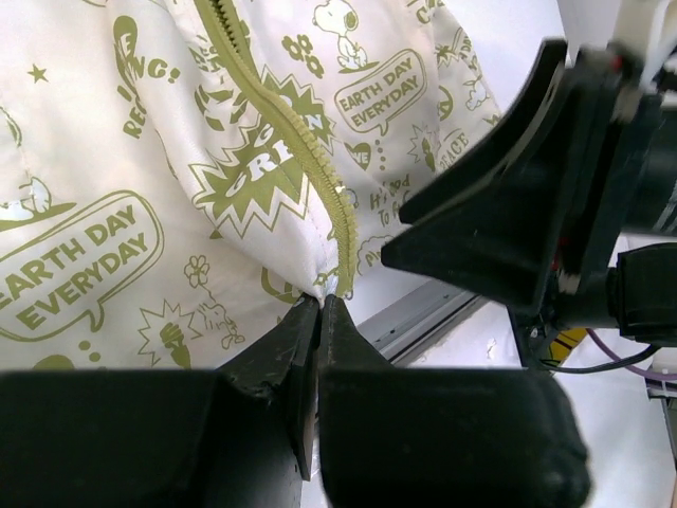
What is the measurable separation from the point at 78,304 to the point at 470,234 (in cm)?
17.5

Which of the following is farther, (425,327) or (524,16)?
(524,16)

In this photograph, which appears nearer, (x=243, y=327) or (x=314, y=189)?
(x=314, y=189)

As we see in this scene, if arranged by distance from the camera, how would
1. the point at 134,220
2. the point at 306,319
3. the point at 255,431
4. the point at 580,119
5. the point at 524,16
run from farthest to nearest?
the point at 524,16
the point at 134,220
the point at 580,119
the point at 306,319
the point at 255,431

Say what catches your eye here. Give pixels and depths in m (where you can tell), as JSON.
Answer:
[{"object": "jacket", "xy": [127, 191], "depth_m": 0.182}, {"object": "olive zipper teeth", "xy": [307, 159]}]

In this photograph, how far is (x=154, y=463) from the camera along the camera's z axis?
0.098 ft

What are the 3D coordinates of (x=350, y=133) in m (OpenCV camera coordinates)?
(0.008, -0.083, 0.280)

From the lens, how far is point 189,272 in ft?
0.643

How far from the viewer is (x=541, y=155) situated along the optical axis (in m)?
0.162

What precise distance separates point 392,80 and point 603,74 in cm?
17.2

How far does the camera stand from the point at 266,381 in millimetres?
73

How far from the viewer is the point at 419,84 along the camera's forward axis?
0.293m

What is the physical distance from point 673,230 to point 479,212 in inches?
3.10

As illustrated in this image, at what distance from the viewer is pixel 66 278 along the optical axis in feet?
0.557

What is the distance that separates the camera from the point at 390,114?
293mm

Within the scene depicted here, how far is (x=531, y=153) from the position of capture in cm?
16.2

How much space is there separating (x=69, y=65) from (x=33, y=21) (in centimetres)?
1.8

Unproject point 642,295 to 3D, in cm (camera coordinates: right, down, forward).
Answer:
(26.9, 3.3, 36.4)
